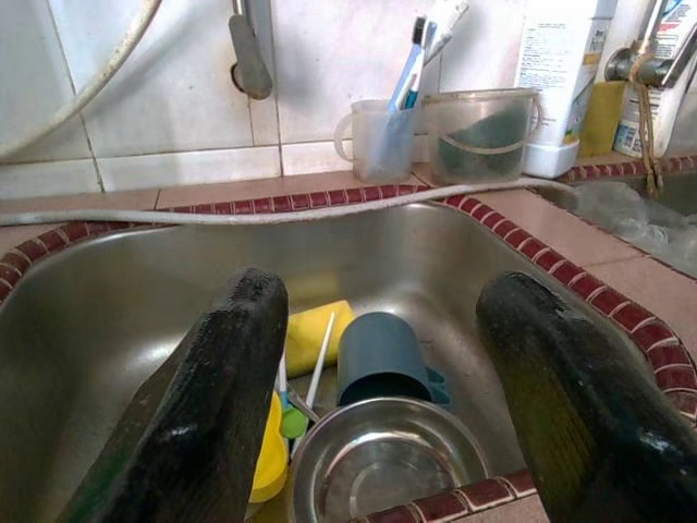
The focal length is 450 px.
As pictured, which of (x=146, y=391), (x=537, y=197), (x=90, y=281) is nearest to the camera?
(x=146, y=391)

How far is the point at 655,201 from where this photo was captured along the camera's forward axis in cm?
58.4

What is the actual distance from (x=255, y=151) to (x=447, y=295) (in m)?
0.263

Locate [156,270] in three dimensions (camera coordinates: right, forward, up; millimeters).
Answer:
(-186, 419, -12)

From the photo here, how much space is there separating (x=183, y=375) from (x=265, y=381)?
0.024 meters

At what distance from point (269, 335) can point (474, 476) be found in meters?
0.291

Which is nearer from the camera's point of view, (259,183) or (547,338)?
(547,338)

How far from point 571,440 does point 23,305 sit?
0.374m

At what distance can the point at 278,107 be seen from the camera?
47.7 centimetres

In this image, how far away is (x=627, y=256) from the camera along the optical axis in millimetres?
344

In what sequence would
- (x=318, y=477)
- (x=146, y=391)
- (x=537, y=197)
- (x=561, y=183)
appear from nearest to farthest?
(x=146, y=391)
(x=318, y=477)
(x=537, y=197)
(x=561, y=183)

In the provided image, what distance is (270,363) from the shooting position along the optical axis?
0.293ft

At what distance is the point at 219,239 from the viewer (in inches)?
16.74

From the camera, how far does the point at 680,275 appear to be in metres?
0.320

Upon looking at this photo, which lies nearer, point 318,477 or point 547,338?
point 547,338

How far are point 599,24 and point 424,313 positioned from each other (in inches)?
13.58

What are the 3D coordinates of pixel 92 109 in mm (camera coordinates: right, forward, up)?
(-251, 424, 143)

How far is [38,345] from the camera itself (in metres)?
0.330

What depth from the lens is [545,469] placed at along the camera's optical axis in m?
0.075

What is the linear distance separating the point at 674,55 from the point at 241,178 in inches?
20.79

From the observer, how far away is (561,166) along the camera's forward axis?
19.70 inches

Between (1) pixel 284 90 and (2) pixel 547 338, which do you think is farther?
(1) pixel 284 90

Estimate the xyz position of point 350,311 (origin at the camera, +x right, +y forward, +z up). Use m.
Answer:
(-0.002, 0.489, -0.059)
